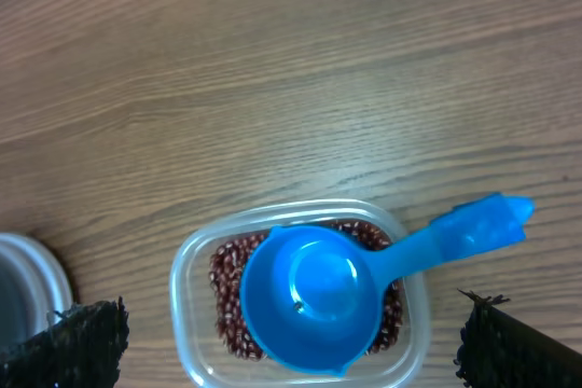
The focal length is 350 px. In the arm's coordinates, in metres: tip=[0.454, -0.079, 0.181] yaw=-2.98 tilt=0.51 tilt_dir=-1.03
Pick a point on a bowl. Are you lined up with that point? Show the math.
Bowl: at (384, 370)
Where the gripper would land: (340, 256)
Gap right in the image ≈ 0.027 m
Gap up in the image ≈ -0.068 m
Image right, in the arm's axes = (cos(yaw), sin(yaw)) = (cos(-2.98), sin(-2.98)) = (-0.987, -0.161)
Image up, in the arm's axes = (-sin(yaw), cos(yaw)) = (0.161, -0.987)
Move = gap right × image right + gap up × image up = 0.027 × (-0.987, -0.161) + (-0.068) × (0.161, -0.987) = (-0.038, 0.063) m
Goal = tip + move = (0.454, -0.079) + (-0.038, 0.063) = (0.416, -0.016) m
Length of the move = √((-0.038)² + 0.063²) = 0.074 m
Lined up (within 0.02 m)? 0.074 ≥ 0.02, so no
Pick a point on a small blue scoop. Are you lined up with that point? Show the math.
Small blue scoop: at (317, 280)
Where the gripper would land: (340, 256)
Gap right in the image ≈ -0.016 m
Gap up in the image ≈ -0.018 m
Image right, in the arm's axes = (cos(yaw), sin(yaw)) = (cos(-2.98), sin(-2.98)) = (-0.987, -0.161)
Image up, in the arm's axes = (-sin(yaw), cos(yaw)) = (0.161, -0.987)
Move = gap right × image right + gap up × image up = -0.016 × (-0.987, -0.161) + (-0.018) × (0.161, -0.987) = (0.013, 0.020) m
Goal = tip + move = (0.454, -0.079) + (0.013, 0.020) = (0.467, -0.059) m
Length of the move = √(0.013² + 0.020²) = 0.024 m
Lined up (within 0.02 m)? 0.024 ≥ 0.02, so no
